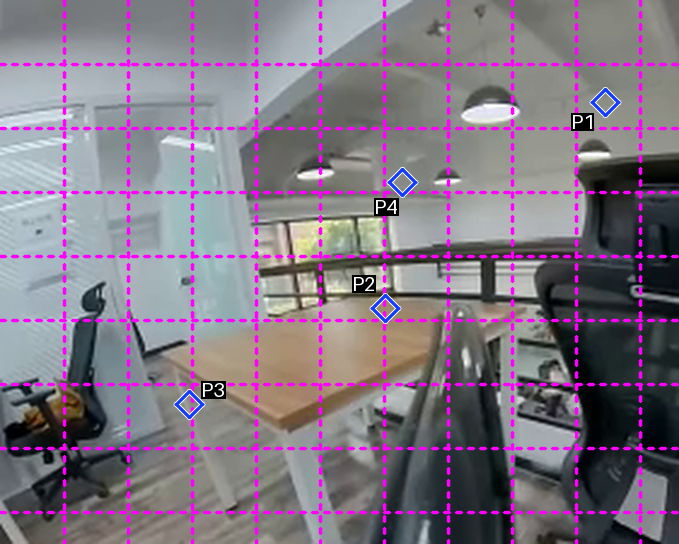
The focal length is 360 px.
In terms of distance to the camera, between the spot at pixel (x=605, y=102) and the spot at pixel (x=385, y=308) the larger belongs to the spot at pixel (x=605, y=102).
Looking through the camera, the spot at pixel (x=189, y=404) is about one hundred thirty-six centimetres away.
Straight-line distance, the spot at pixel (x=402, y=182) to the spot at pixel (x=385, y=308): five hundred twenty centimetres.
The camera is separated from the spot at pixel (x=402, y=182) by six hundred thirty-eight centimetres.
